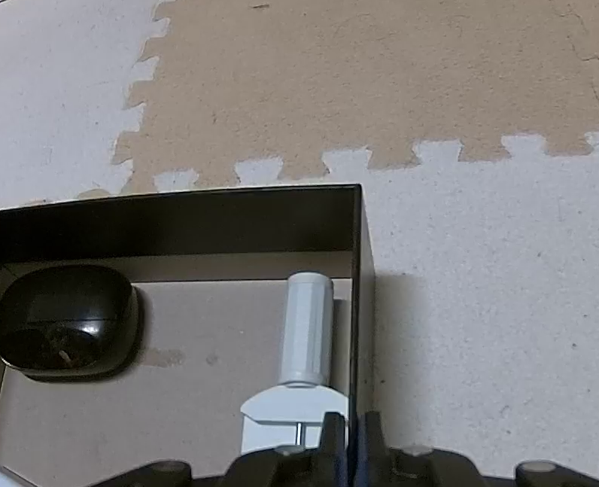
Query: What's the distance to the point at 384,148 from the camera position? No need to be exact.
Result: About 0.29 meters.
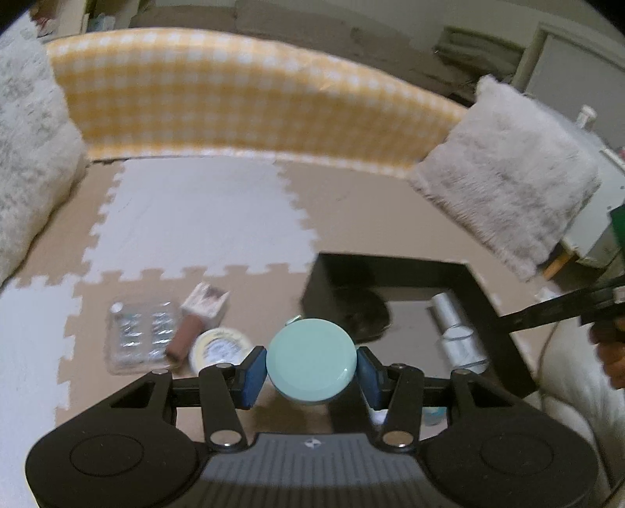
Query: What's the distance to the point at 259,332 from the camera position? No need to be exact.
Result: About 0.26 meters.
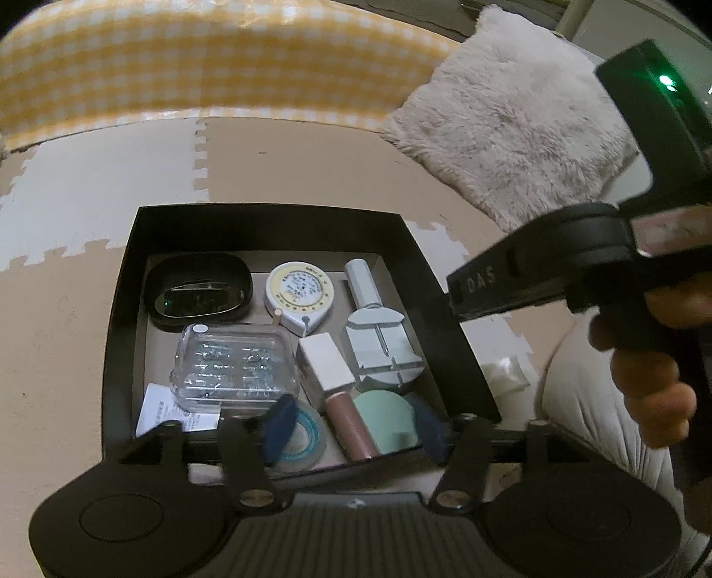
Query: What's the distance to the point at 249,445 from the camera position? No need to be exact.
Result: About 0.08 meters.
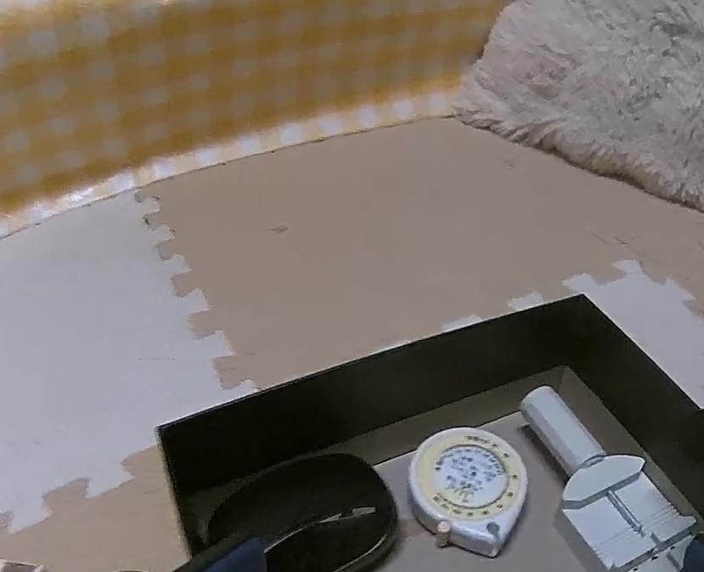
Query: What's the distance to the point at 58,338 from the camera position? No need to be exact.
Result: About 0.38 meters.
